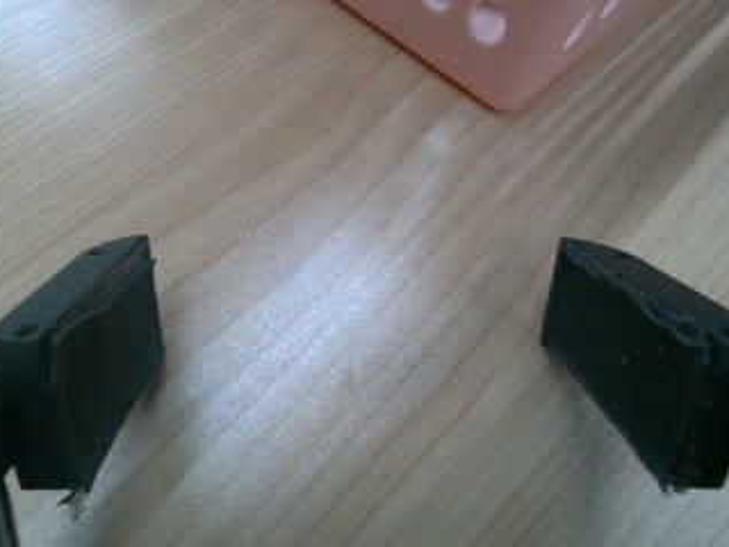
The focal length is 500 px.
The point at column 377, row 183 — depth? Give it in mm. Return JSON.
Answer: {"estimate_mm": 123}
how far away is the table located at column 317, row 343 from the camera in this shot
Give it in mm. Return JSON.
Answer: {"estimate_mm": 105}
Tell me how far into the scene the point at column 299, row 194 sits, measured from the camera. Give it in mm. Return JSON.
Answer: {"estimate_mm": 119}
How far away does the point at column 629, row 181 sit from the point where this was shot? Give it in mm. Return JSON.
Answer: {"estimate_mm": 132}
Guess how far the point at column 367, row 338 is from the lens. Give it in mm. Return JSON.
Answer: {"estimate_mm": 107}
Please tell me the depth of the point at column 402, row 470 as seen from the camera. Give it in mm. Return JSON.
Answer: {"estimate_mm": 97}
